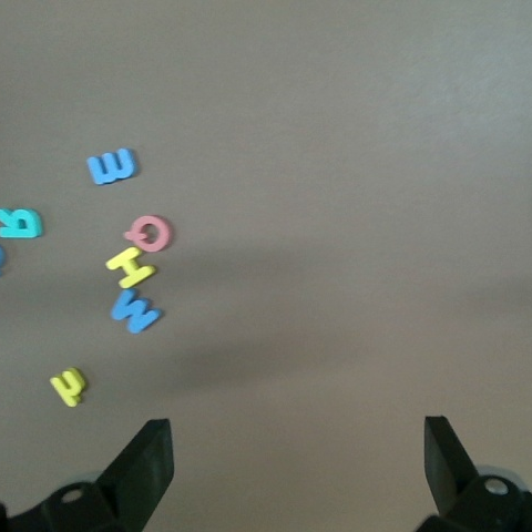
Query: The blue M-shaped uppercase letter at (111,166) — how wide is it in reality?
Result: 2.3 cm
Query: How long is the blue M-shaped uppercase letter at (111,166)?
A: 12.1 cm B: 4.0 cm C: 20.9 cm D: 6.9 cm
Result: B: 4.0 cm
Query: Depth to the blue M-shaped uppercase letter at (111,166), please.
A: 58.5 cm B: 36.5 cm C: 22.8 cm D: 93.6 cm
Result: B: 36.5 cm
